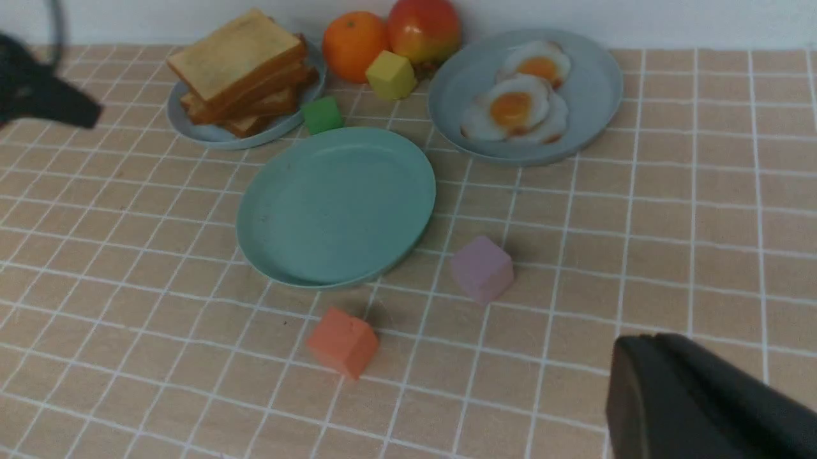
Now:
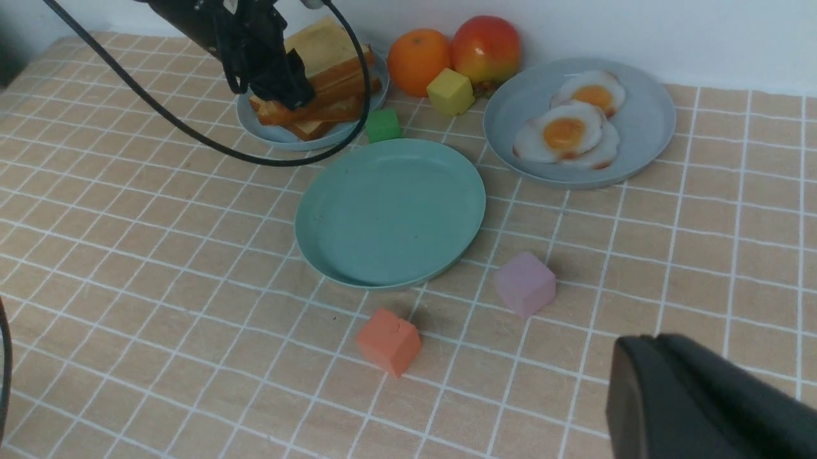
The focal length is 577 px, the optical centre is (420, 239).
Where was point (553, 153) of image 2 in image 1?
[501, 131]
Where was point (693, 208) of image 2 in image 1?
[647, 175]
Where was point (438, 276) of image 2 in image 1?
[392, 269]
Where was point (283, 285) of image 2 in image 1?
[227, 292]
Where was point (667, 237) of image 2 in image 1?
[623, 208]
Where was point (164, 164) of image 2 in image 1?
[95, 175]
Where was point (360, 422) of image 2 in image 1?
[317, 431]
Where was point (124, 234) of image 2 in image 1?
[56, 252]
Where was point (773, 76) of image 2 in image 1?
[719, 34]
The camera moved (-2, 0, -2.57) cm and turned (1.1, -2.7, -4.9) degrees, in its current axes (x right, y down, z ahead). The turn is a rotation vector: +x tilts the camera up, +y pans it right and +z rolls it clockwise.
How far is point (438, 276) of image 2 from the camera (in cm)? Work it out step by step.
In image 1: (392, 269)
Lens distortion: small
Corrected for the turn = (392, 269) rotated by (-1.1, 2.7, 4.9) degrees = (416, 279)
Shift in x = 416 − 438 = -22 px
Pixels from centre = 416 − 420 = -4 px
Depth = (focal length × move right − pixels from centre × move ahead) / shift = (577 × (-2) − (-4) × (-2.57)) / (-22) = (-1154 − 10.28) / (-22) = -1164.28 / (-22) = 52.9 cm
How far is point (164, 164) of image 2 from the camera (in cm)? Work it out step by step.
In image 1: (95, 175)
Lens distortion: small
Corrected for the turn = (95, 175) rotated by (-1.1, 2.7, 4.9) degrees = (137, 162)
Shift in x = 137 − 164 = -27 px
Pixels from centre = 137 − 420 = -283 px
Depth = (focal length × move right − pixels from centre × move ahead) / shift = (577 × (-2) − (-283) × (-2.57)) / (-27) = (-1154 − 727.31) / (-27) = -1881.31 / (-27) = 69.7 cm
